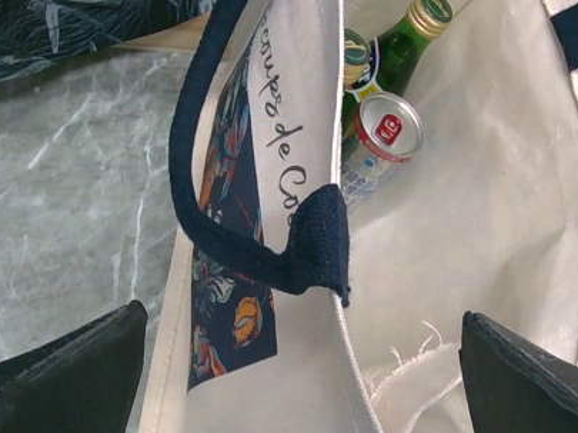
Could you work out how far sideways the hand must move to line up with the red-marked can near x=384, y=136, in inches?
To line the gripper up with the red-marked can near x=384, y=136, it needs to move 1.7 in to the right.

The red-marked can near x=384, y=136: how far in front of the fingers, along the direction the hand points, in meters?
In the pointing direction, the distance still to close between the jaws and the red-marked can near x=384, y=136 is 0.216 m.

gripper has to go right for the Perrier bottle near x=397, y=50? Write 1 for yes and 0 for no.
1

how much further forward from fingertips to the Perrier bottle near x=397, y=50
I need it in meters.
Only counting the approach direction, the Perrier bottle near x=397, y=50 is forward of the fingertip plane by 0.272 m.

